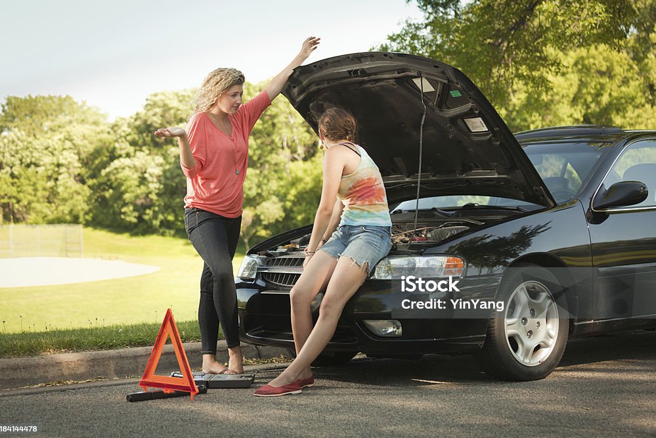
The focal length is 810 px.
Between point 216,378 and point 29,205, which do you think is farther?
point 29,205

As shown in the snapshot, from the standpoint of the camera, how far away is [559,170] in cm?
626

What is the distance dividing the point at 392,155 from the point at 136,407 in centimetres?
298

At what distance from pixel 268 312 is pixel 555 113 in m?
38.3

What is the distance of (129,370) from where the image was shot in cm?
631

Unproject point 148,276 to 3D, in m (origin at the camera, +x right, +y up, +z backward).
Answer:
(-11.10, -3.54, -50.32)

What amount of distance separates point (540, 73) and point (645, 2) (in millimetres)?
2373

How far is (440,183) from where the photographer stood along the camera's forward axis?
6.65 m

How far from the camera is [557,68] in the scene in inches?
648

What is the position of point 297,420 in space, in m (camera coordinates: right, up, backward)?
(-0.17, -1.09, -4.38)

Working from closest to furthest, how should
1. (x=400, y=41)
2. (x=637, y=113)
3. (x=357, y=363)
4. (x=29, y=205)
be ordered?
(x=357, y=363) → (x=400, y=41) → (x=637, y=113) → (x=29, y=205)

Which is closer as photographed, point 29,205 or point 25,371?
point 25,371

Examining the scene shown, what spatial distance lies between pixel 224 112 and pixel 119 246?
208 feet

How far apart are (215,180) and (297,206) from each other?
184ft

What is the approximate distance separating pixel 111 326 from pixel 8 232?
193 ft

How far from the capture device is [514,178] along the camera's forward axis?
234 inches

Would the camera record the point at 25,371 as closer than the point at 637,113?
Yes

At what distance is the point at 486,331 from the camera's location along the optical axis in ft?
17.0

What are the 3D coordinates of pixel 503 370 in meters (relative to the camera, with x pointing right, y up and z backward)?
(1.14, -0.99, -5.29)

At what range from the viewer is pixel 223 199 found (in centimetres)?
578

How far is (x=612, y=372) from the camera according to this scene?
576 centimetres

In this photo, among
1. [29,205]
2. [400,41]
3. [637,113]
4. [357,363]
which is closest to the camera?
[357,363]

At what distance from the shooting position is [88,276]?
164 ft
